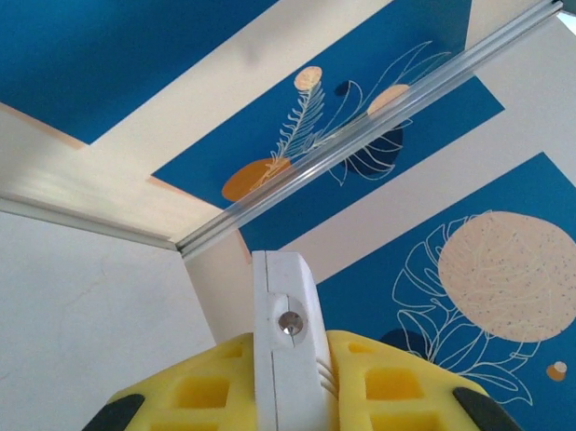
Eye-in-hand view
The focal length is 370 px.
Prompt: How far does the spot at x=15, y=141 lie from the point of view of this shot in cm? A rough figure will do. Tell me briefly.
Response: Depth: 45 cm.

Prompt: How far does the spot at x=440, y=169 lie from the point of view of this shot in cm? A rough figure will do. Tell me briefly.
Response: Depth: 74 cm.

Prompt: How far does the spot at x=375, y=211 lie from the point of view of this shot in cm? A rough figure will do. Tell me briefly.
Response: Depth: 77 cm.

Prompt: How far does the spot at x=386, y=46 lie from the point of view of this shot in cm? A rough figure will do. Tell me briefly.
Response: Depth: 62 cm.

